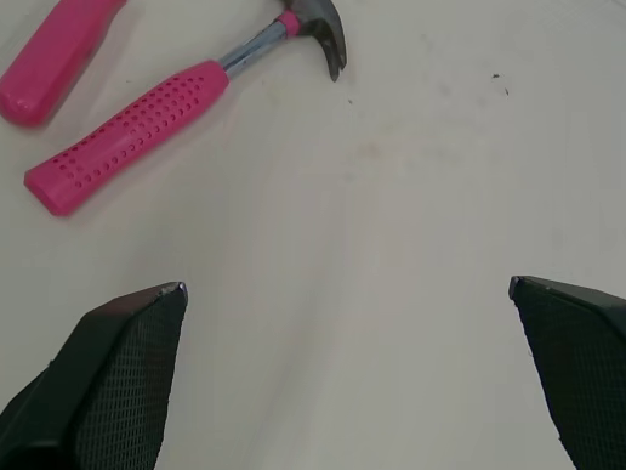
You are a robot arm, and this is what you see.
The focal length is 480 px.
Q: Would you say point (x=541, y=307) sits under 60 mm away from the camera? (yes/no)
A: no
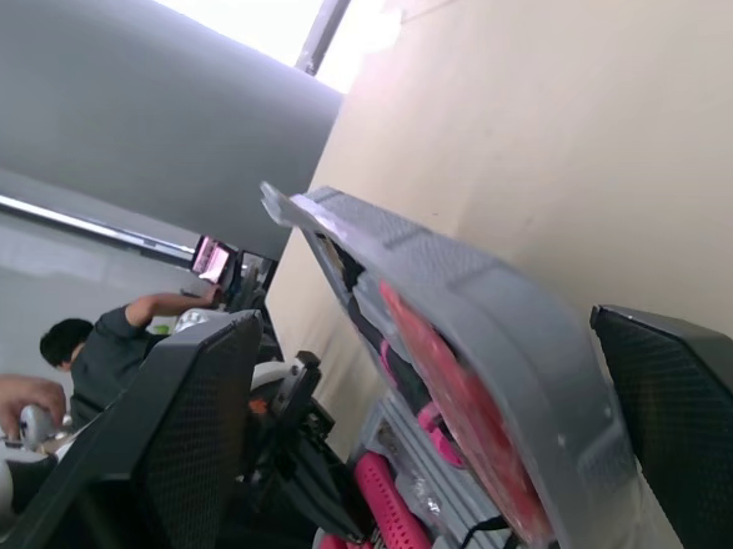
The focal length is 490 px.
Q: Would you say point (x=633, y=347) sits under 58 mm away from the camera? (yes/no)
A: no
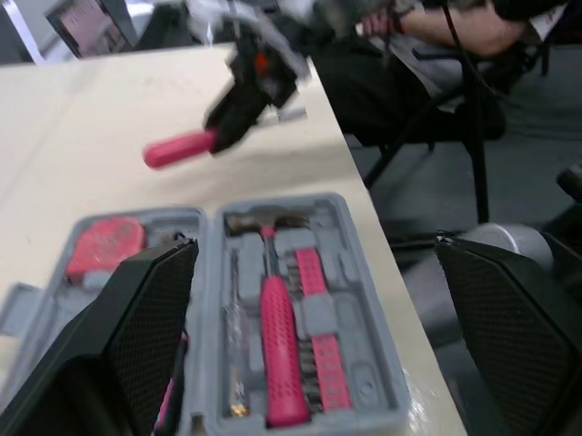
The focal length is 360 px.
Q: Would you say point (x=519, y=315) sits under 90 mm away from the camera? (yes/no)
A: yes
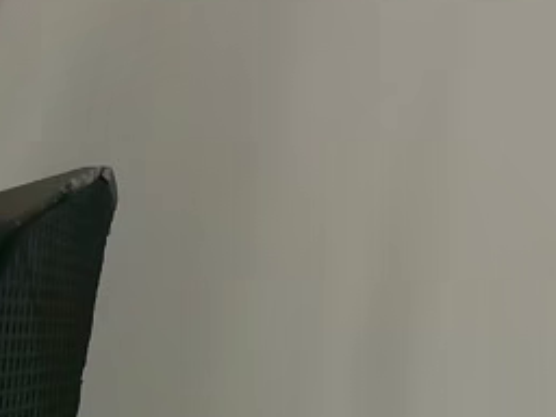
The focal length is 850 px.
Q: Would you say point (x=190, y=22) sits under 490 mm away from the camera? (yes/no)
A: yes
